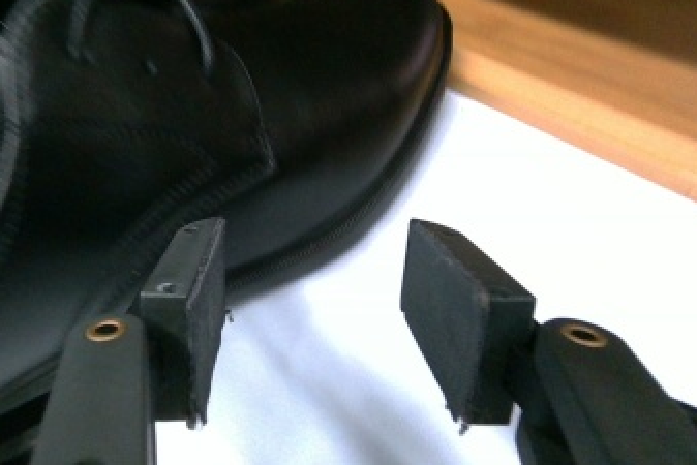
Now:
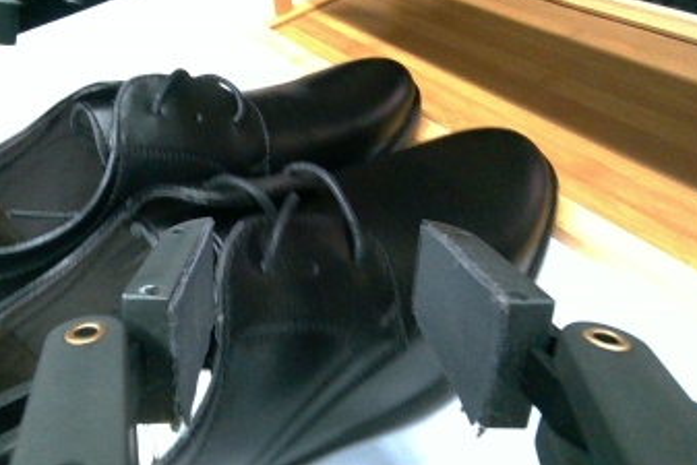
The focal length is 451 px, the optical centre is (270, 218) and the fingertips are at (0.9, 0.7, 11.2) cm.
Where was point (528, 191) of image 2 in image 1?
[420, 40]
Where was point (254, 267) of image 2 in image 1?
[63, 51]
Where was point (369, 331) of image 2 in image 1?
[229, 150]
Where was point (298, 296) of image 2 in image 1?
[129, 95]
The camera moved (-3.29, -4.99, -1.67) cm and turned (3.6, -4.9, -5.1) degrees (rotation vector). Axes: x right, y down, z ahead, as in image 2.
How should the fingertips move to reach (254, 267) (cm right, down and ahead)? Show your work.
Match in image 1: (63, 51)
Lens distortion: small
With the camera's turn undone = (63, 51) rotated by (-3.6, 4.9, 5.1) degrees = (125, 72)
Shift in y = 72 - 267 = -195 px
Pixels from centre = 72 - 218 = -146 px
Depth = (focal length · move down - pixels from centre · move ahead) / shift = (451 · (-4.99) - (-146) · (-1.67)) / (-195) = (-2250.49 - 243.82) / (-195) = -2494.31 / (-195) = 12.8 cm
Right of the camera = (x - centre x) · depth / focal length = (254 - 270) · 12.8 / 451 = -0.5 cm
Down from the camera = (y - centre y) · depth / focal length = (267 - 218) · 12.8 / 451 = 1.4 cm
From the fingertips = (right, down, depth) - fingertips = (-0.5, 1.4, 12.8) - (0.9, 0.7, 11.2) = (-1.4, 0.7, 1.6) cm
Is that point where the fingertips would close? maybe
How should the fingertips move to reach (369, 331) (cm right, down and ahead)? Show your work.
Match in image 1: (229, 150)
Lens distortion: small
With the camera's turn undone = (229, 150) rotated by (-3.6, 4.9, 5.1) degrees = (273, 177)
Shift in y = 177 - 331 = -154 px
Pixels from centre = 177 - 218 = -41 px
Depth = (focal length · move down - pixels from centre · move ahead) / shift = (451 · (-4.99) - (-41) · (-1.67)) / (-154) = (-2250.49 - 68.47) / (-154) = -2318.96 / (-154) = 15.1 cm
Right of the camera = (x - centre x) · depth / focal length = (369 - 270) · 15.1 / 451 = 3.3 cm
Down from the camera = (y - centre y) · depth / focal length = (331 - 218) · 15.1 / 451 = 3.8 cm
From the fingertips = (right, down, depth) - fingertips = (3.3, 3.8, 15.1) - (0.9, 0.7, 11.2) = (2.4, 3.1, 3.9) cm
Is that point where the fingertips would close? no
